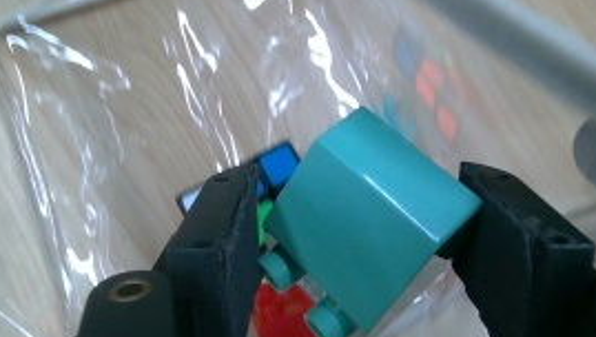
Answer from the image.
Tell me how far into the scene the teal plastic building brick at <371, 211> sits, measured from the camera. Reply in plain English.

By my estimate, the teal plastic building brick at <371, 211> is 8.4 cm from the camera.

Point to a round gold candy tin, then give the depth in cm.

I'd need a view that shows the round gold candy tin, and this one doesn't.

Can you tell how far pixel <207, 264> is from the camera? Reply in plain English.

Looking through the camera, pixel <207, 264> is about 6.8 cm away.

